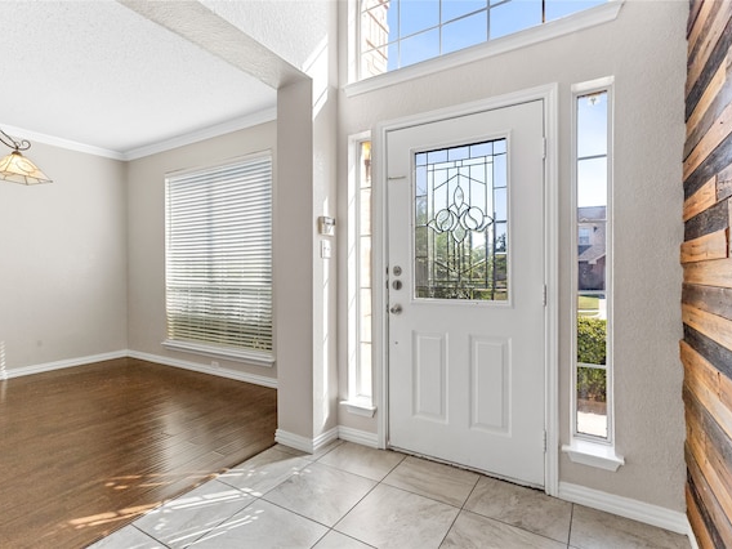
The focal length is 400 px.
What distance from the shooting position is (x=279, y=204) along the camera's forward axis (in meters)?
2.71

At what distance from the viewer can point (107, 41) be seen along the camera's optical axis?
2739 mm

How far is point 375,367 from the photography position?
2.63 metres

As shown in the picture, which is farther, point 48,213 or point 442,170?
point 48,213

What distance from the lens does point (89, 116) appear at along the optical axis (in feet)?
13.1

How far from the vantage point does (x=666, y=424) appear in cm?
184

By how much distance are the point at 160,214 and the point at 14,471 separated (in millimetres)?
3376

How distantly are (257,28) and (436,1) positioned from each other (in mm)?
1134

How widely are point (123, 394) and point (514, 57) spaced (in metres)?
4.27

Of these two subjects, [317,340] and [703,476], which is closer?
[703,476]

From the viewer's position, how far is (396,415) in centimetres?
255

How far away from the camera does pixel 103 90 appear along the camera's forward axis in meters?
3.44

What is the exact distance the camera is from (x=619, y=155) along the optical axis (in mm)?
1918

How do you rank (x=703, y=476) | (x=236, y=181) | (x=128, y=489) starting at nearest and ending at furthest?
(x=703, y=476)
(x=128, y=489)
(x=236, y=181)

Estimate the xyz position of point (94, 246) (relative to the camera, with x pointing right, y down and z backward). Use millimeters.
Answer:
(-3523, -359, -5054)

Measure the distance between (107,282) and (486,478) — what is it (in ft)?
17.0

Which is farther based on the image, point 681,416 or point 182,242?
point 182,242

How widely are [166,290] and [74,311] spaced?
3.73 feet

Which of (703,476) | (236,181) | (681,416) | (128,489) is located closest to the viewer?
(703,476)

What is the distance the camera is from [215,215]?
459 centimetres

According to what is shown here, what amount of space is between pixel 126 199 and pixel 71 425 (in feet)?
11.1

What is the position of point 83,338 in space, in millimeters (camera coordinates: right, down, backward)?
(-3604, 812, -4954)

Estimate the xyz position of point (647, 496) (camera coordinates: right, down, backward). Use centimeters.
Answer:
(131, 104, -188)
